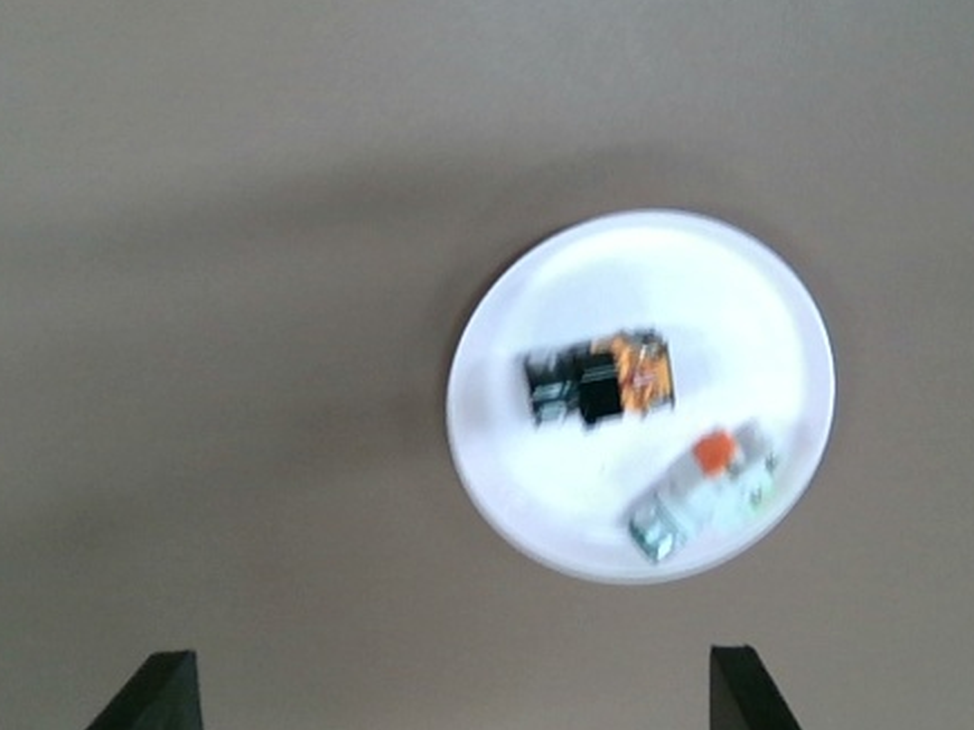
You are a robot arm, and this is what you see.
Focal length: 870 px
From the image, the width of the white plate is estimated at 7.4 inches.
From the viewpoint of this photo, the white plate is 16.1 inches away.
